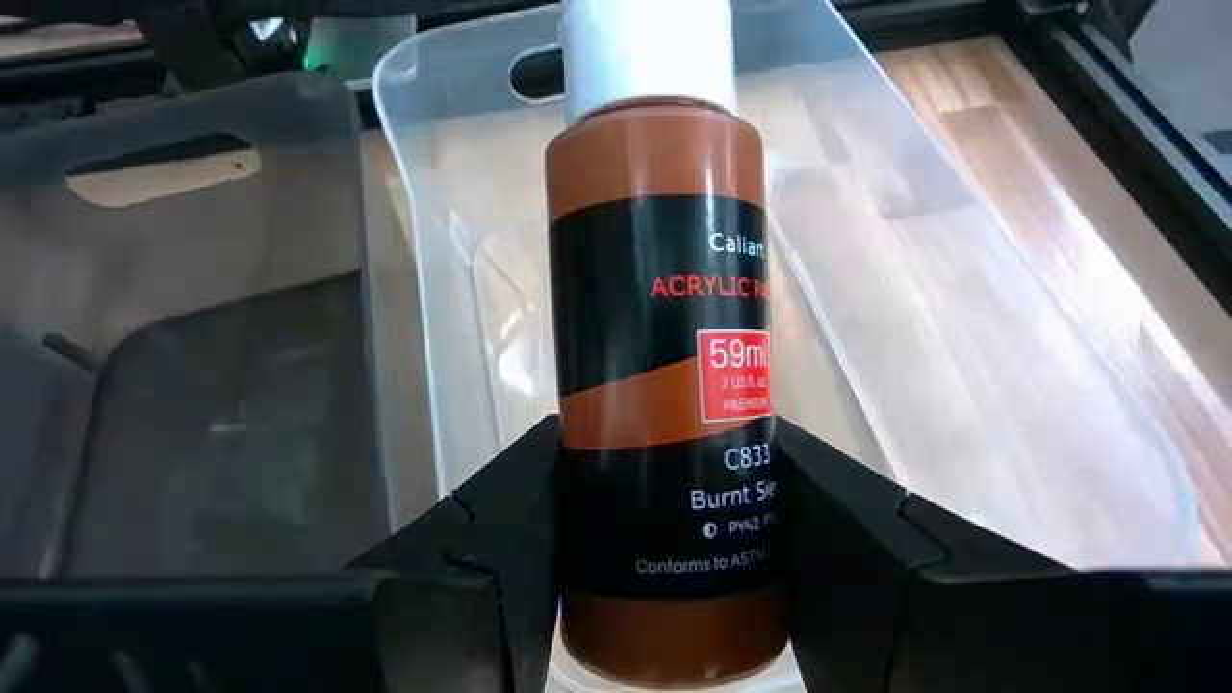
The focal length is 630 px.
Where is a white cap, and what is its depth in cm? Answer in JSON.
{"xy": [647, 47], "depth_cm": 8.9}
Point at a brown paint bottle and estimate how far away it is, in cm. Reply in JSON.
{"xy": [663, 366], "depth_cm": 8.4}
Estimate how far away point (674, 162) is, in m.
0.086
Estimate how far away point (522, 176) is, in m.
0.269
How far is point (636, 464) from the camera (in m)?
0.083
